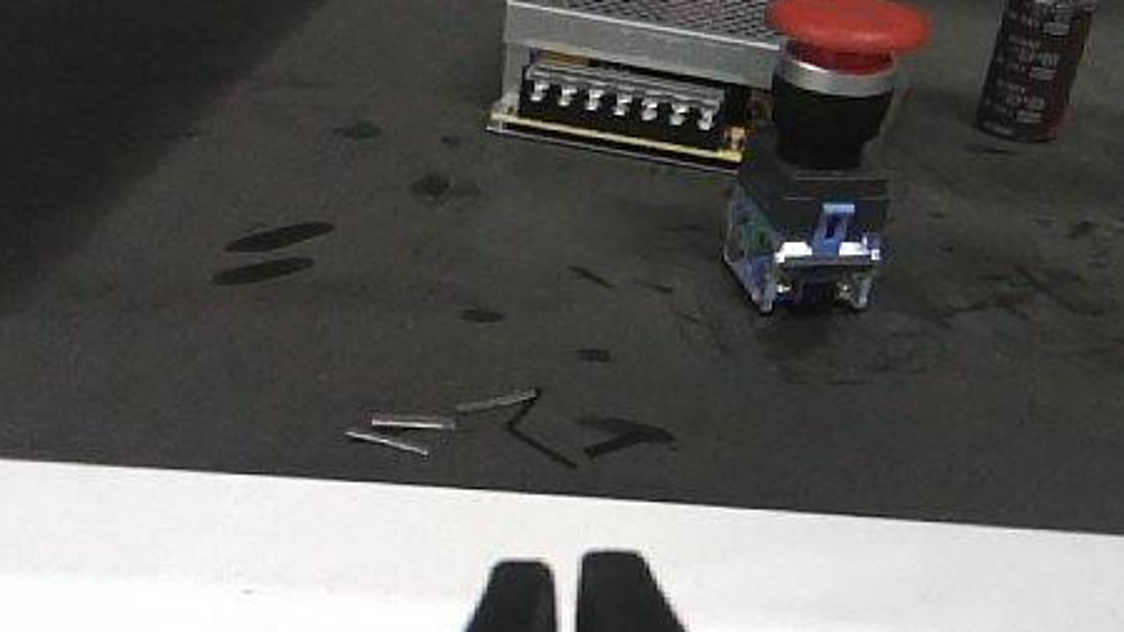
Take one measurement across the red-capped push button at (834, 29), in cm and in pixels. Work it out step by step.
Real span ≈ 3.7 cm
Edge pixels: (765, 15), (917, 46)
Span in pixels = √((917 - 765)² + (46 - 15)²) = 155 px
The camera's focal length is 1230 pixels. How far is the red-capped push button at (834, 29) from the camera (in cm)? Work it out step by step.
Distance = focal length · real span / span in pixels = 1230 · 3.7 / 155 = 29.4 cm
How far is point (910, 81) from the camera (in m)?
0.51
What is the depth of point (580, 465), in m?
0.26
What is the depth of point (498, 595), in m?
0.11
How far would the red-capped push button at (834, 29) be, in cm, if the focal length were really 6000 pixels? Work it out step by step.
Distance = focal length · real span / span in pixels = 6000 · 3.7 / 155 = 143.2 cm
